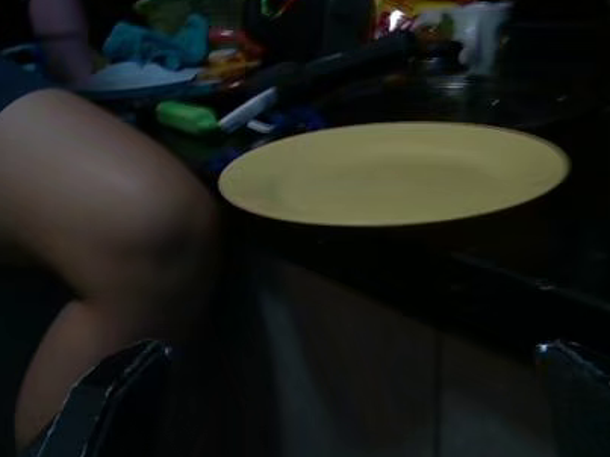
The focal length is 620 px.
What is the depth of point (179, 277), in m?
0.449
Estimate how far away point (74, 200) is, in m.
0.440
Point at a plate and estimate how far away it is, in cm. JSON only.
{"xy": [377, 174], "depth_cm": 43.6}
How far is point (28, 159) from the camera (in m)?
0.454
